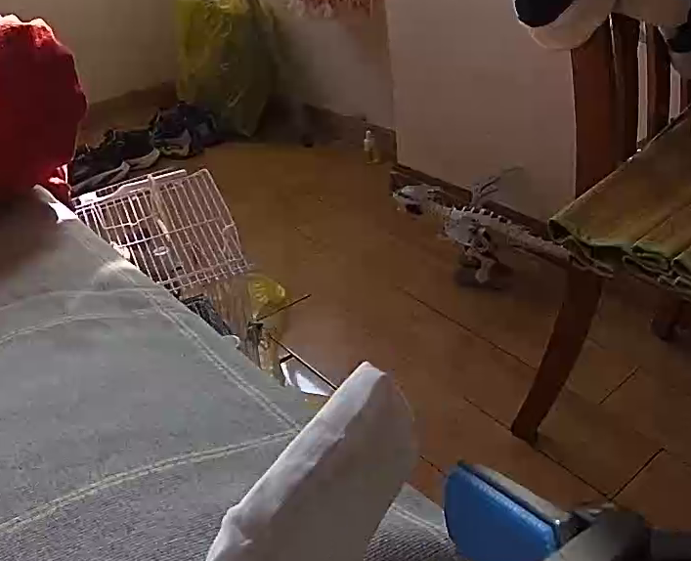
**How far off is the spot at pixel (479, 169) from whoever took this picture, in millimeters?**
1436mm

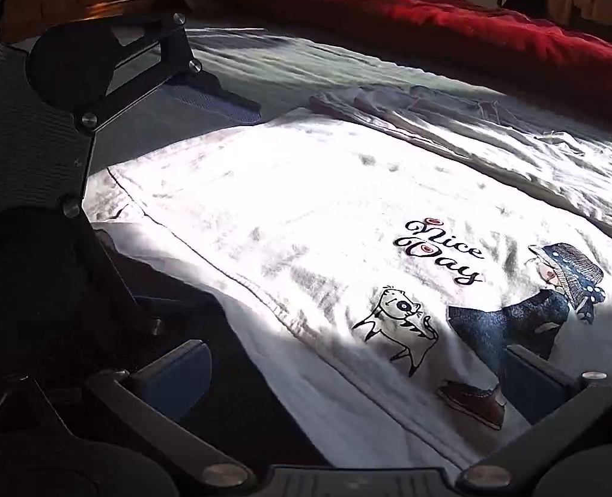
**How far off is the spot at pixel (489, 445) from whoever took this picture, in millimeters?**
189mm

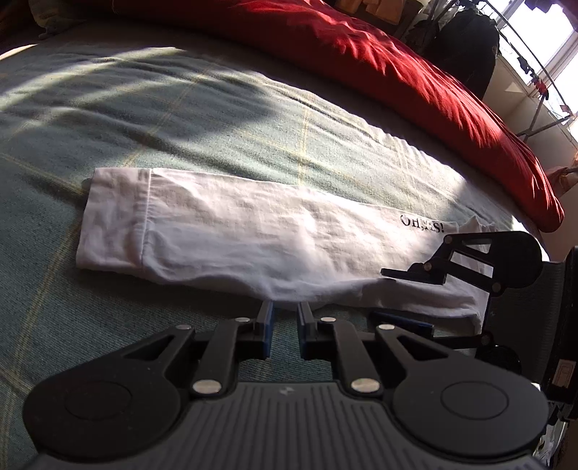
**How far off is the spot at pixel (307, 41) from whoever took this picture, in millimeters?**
382mm

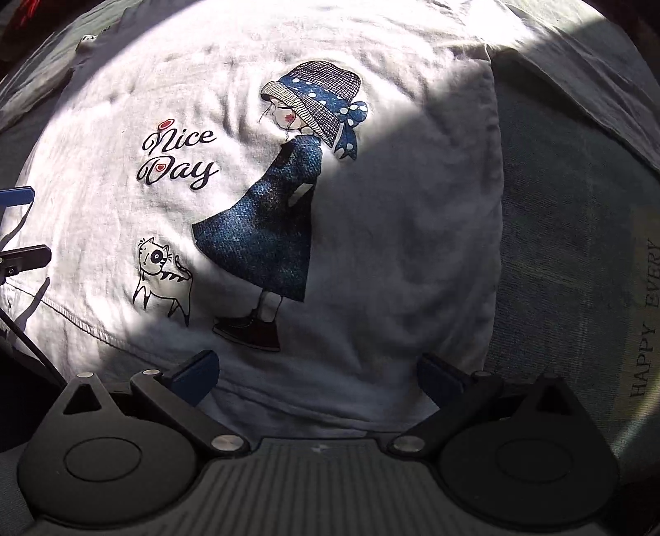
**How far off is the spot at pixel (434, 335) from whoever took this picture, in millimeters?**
145mm

